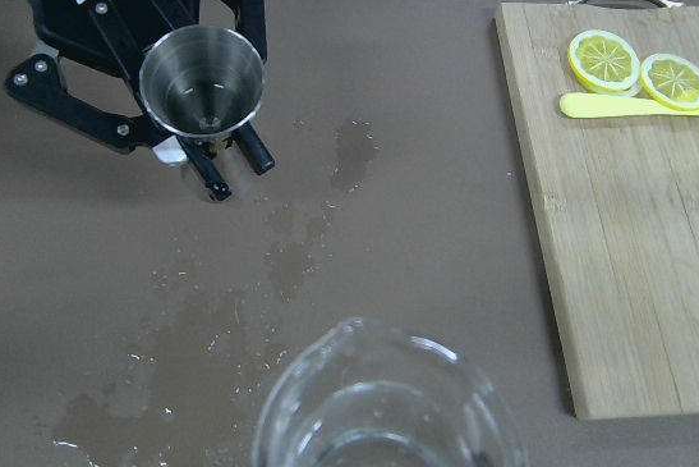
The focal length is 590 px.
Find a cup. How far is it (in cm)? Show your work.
Pixel: (377, 395)
Edge pixels: (271, 392), (496, 392)
Size in pixels = 496 − 271 = 225 px
True size ≈ 14.7 cm
Distance = focal length × true size ÷ size in pixels = 590 × 14.7 ÷ 225 = 38.5 cm
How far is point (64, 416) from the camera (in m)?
0.361
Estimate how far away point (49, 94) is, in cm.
25.8
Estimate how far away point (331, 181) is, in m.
0.443
